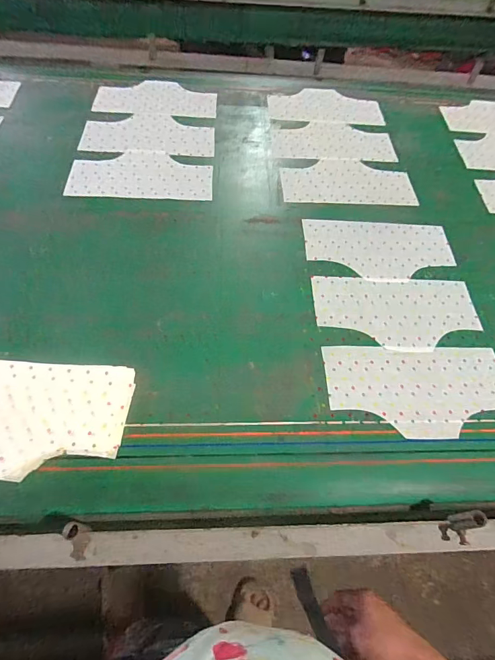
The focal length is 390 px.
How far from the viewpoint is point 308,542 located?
1.814 feet

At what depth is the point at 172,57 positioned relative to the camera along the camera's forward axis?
1200 mm

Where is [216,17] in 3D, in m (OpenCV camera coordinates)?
(-0.127, -1.299, 1.605)

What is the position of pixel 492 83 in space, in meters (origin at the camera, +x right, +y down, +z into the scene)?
(0.822, -0.829, 1.297)

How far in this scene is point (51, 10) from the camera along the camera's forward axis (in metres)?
1.512

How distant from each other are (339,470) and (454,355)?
31.3cm

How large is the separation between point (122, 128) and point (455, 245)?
34.23 inches

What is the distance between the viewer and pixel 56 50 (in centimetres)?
119.4

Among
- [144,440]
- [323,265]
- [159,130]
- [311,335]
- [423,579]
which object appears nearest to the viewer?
[144,440]

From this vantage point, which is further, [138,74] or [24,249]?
[138,74]

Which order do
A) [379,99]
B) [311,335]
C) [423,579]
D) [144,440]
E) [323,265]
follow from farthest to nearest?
[423,579] → [379,99] → [323,265] → [311,335] → [144,440]

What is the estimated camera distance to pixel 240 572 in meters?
1.286

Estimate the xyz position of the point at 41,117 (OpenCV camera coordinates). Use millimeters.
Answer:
(-537, -553, 1009)

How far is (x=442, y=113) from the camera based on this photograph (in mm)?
1168

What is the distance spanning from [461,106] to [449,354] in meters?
0.926

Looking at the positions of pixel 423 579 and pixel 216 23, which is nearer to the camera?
pixel 423 579

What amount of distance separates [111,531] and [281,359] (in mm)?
368

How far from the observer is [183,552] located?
53.4 centimetres

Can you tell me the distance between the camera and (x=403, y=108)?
3.766 ft

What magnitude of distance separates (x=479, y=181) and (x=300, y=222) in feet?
1.728

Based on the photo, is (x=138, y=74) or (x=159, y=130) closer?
(x=159, y=130)

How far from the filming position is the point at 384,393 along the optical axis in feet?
2.187

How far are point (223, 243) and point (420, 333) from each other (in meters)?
0.430
